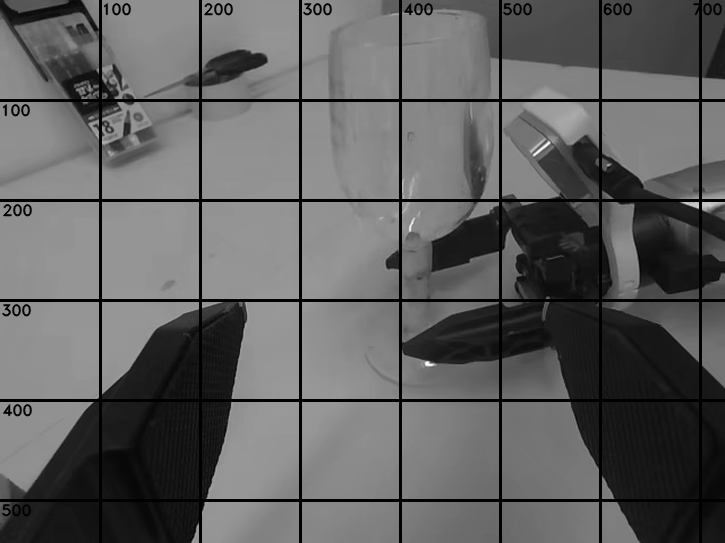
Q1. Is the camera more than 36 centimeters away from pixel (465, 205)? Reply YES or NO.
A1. NO

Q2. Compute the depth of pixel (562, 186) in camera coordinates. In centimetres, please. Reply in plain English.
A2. Measured from the camera, pixel (562, 186) is 19.1 centimeters away.

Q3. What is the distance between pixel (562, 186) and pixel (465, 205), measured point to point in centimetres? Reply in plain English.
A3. Between pixel (562, 186) and pixel (465, 205), the distance is 4.2 centimeters.

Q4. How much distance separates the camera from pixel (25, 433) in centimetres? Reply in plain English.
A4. Pixel (25, 433) has a depth from the camera of 26.9 centimeters.

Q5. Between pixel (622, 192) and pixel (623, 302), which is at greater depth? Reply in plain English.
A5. Seen from the camera, of pixel (622, 192) and pixel (623, 302) the further one is pixel (623, 302).

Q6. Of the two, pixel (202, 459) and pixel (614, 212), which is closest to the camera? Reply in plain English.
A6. For pixel (202, 459) versus pixel (614, 212), closer to the camera is pixel (202, 459).

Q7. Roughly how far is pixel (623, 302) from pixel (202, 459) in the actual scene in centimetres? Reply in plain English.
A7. Pixel (623, 302) and pixel (202, 459) sit about 19.9 centimeters from each other.

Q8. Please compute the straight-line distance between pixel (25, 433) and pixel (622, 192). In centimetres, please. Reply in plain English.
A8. The straight-line distance between pixel (25, 433) and pixel (622, 192) is 34.3 centimeters.

